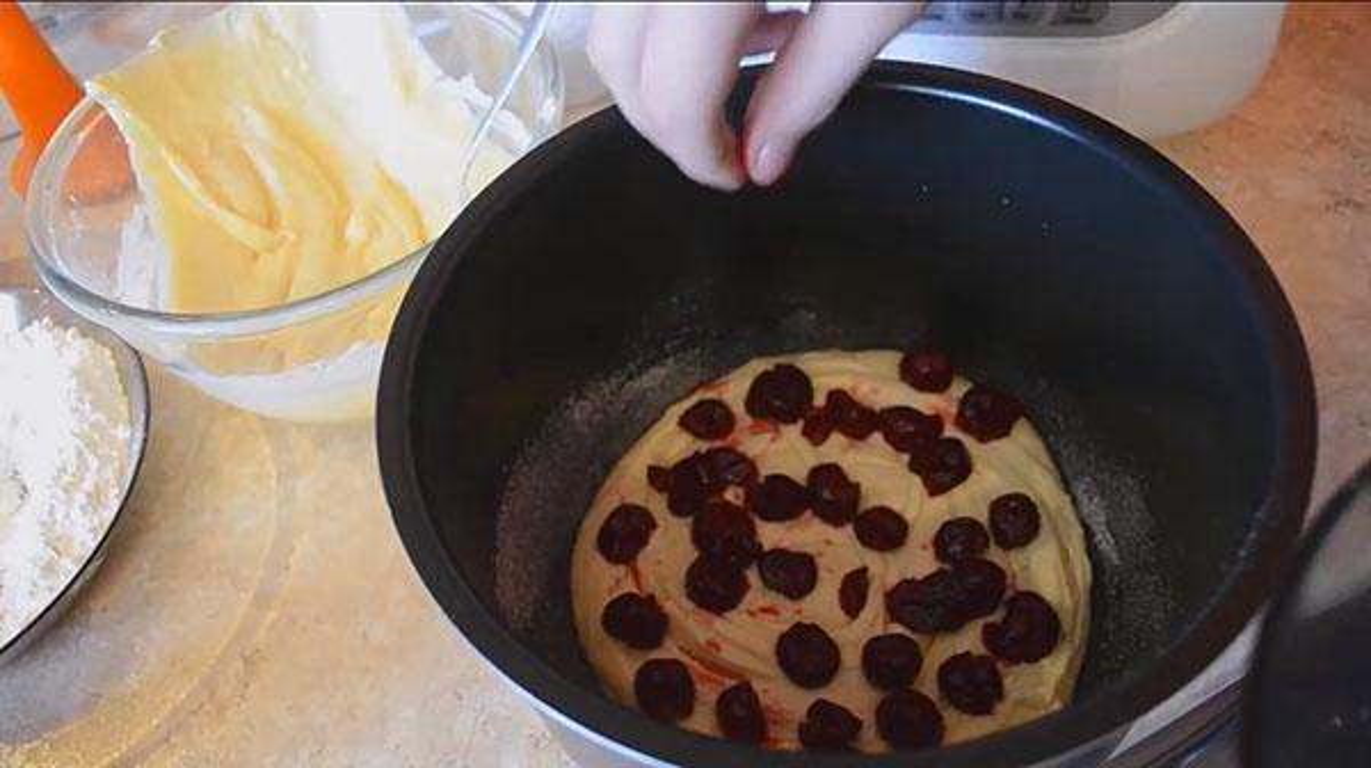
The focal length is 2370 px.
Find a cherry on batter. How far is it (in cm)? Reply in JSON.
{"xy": [1024, 629], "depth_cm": 69.5}
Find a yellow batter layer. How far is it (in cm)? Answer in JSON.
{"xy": [837, 556], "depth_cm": 73.5}
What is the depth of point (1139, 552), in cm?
71.6
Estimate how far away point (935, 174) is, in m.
0.724
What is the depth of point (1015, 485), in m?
0.746
